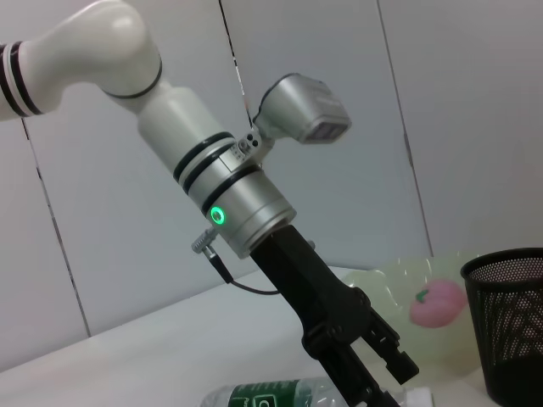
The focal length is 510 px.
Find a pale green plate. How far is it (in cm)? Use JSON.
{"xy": [394, 284], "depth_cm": 64.5}
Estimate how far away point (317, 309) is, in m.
0.372
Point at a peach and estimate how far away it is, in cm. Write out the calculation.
Location: (438, 303)
Edge pixels: (417, 325), (458, 285)
Span in pixels = √((458 − 417)² + (325 − 285)²) = 57 px
True span ≈ 6.0 cm
Distance = focal length × true span ÷ span in pixels = 510 × 6.0 ÷ 57 = 53.7 cm
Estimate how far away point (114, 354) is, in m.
0.762
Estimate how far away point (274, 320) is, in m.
0.736
